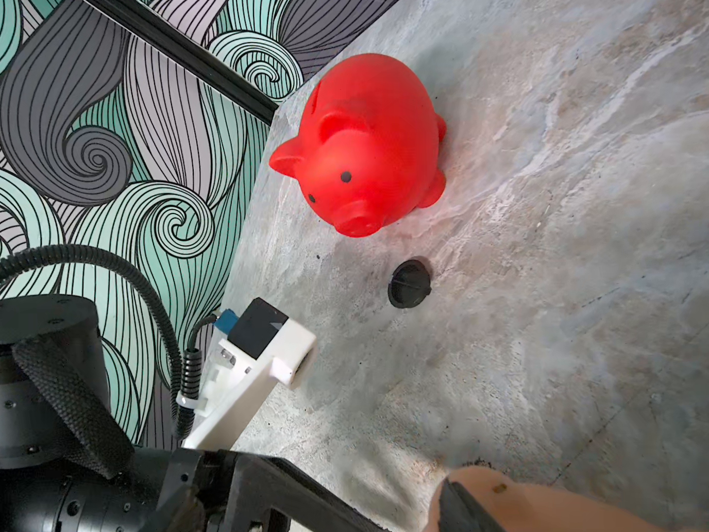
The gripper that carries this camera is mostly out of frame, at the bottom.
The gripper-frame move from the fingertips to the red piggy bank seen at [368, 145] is 3.6 centimeters right, 7.4 centimeters up and 18.0 centimeters forward.
